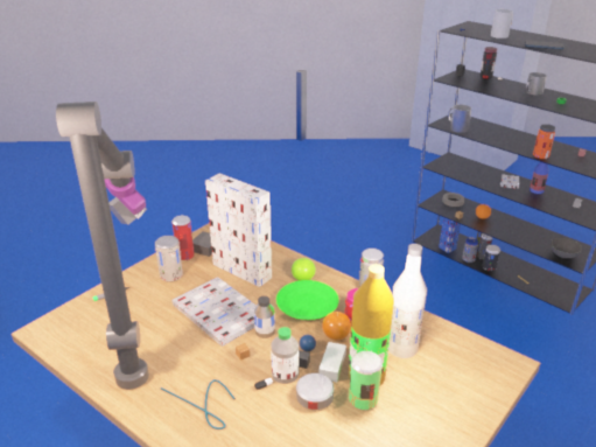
**Question:** farther from camera: the book near x=217, y=311 than point x=125, y=187?
(A) No (B) Yes
**Answer:** B

**Question:** please estimate depth for the bottle near x=372, y=318
(A) 1.27 metres (B) 2.06 metres
**Answer:** A

**Question:** depth of the plate near x=307, y=299
(A) 4.71 metres (B) 1.66 metres (C) 2.80 metres (D) 7.93 metres
**Answer:** B

**Question:** Work out how far the can near x=315, y=391 is from the camera's viewpoint.
(A) 6.12 metres (B) 2.85 metres (C) 1.33 metres
**Answer:** C

**Question:** Which is more close to camera, point x=205, y=253 or point x=457, y=319?
(A) point x=457, y=319 (B) point x=205, y=253
**Answer:** B

**Question:** Which one is closer up, point x=184, y=258 or point x=441, y=336?
(A) point x=441, y=336 (B) point x=184, y=258
**Answer:** A

**Question:** Could you estimate how far point x=222, y=293 is from the camera?
(A) 1.66 metres (B) 0.79 metres
**Answer:** A

